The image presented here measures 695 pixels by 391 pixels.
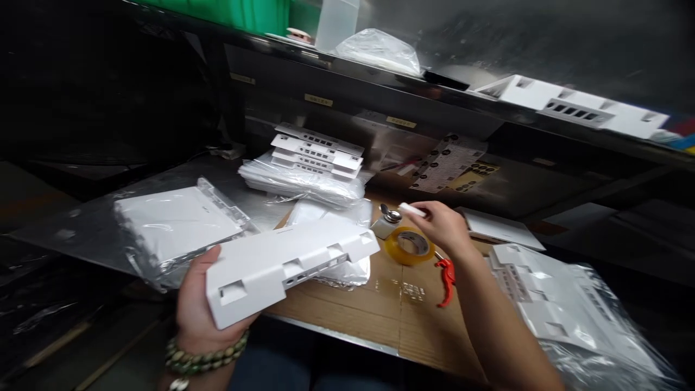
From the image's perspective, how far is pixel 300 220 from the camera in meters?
0.442

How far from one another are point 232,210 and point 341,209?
266mm

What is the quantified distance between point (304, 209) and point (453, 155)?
434 millimetres

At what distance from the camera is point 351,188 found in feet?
1.438

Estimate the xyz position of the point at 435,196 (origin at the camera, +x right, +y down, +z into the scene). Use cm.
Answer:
(31.6, -0.3, 59.6)

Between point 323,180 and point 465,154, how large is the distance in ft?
1.208

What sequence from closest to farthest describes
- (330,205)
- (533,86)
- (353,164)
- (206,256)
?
(206,256) → (533,86) → (353,164) → (330,205)

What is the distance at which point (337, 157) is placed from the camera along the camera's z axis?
1.372 ft

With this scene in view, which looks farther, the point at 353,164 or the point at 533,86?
the point at 353,164

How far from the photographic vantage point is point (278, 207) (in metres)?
0.472

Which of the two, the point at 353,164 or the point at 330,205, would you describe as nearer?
the point at 353,164

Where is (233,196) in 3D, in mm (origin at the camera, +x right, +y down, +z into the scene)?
(-320, -1, 485)

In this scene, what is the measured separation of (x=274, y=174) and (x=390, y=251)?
1.249 ft

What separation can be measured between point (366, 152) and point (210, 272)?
0.580 metres

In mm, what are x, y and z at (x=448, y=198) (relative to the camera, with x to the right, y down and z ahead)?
(361, 6, 593)

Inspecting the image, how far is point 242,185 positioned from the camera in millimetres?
519

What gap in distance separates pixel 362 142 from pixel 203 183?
0.492m

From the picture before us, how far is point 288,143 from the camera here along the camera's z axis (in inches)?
16.66

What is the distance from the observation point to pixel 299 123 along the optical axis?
0.556 m

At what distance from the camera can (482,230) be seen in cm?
50.8

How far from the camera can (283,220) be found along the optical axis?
0.439m

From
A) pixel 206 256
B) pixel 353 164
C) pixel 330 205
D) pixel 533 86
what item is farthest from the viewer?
pixel 330 205

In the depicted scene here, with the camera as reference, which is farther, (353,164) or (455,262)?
(353,164)
